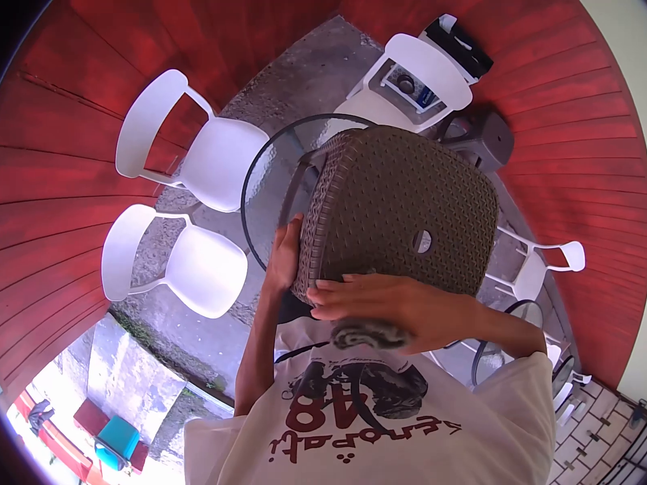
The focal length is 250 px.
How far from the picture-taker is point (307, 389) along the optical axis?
32.3cm

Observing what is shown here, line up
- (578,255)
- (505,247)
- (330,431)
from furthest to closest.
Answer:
(505,247) → (578,255) → (330,431)

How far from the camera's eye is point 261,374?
36.8 cm

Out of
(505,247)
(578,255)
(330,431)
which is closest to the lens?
(330,431)

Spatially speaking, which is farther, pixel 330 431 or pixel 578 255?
pixel 578 255

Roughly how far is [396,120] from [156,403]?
2736 mm

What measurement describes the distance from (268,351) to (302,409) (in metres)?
0.126

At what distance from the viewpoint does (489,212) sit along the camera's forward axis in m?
0.314

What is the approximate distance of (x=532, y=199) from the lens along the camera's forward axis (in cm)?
149.0

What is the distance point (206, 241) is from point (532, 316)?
1728 mm

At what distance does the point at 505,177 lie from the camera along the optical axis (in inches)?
59.93

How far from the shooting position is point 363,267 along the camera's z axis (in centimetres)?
29.4

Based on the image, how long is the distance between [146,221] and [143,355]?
1.464 meters

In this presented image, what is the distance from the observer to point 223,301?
1007mm

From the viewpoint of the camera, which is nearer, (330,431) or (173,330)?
(330,431)

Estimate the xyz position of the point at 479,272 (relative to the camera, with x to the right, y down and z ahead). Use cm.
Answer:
(23.7, 4.6, 32.4)

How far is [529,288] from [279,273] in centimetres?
175.8

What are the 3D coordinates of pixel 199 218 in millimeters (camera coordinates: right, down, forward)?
(-760, -144, 1385)

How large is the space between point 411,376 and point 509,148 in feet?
4.761

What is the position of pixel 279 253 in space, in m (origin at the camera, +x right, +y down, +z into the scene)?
(-0.065, 0.016, 0.361)

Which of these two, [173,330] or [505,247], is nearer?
[173,330]

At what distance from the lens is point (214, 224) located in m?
1.386

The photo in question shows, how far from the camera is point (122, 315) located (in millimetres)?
1395
